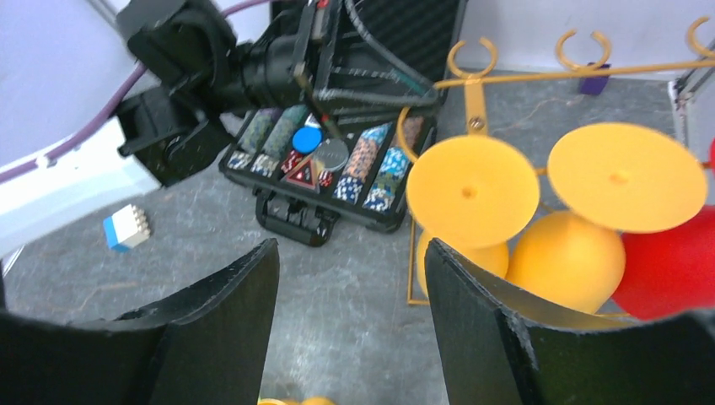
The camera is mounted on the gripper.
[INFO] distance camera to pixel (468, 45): 669 mm.
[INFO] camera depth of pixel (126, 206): 706 mm.
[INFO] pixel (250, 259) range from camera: 115 mm.
